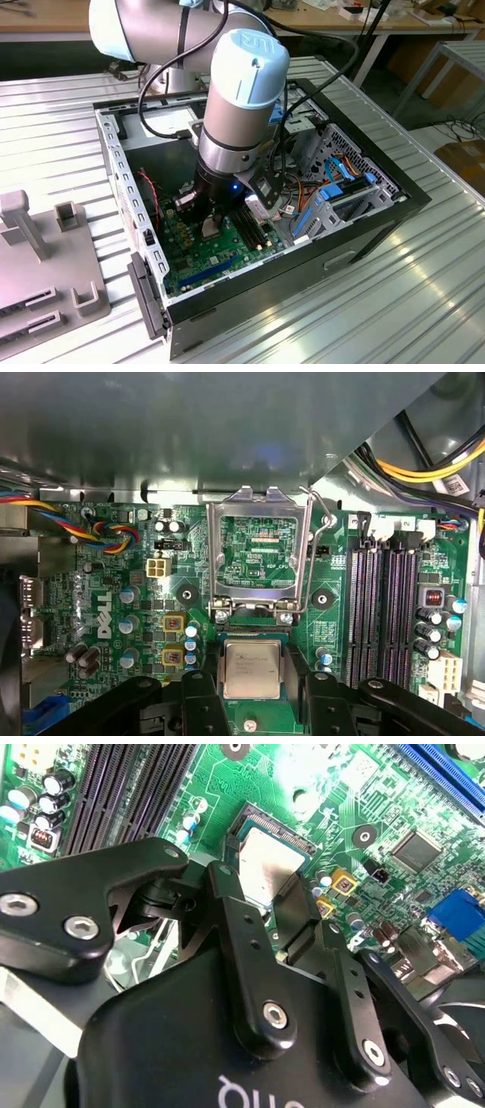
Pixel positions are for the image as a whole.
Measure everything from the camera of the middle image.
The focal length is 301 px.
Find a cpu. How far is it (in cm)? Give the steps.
Position in the image: (252, 669)
Opposite edges: (252, 640), (252, 699)
Span in the image = 699 − 640 = 59 px
True span ≈ 3.2 cm
Depth = focal length × true span ÷ span in the image = 301 × 3.2 ÷ 59 = 16.3 cm
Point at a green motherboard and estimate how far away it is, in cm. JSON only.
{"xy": [98, 622], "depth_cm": 16.7}
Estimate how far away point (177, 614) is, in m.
0.16
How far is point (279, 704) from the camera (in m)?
0.17
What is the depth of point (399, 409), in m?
0.06
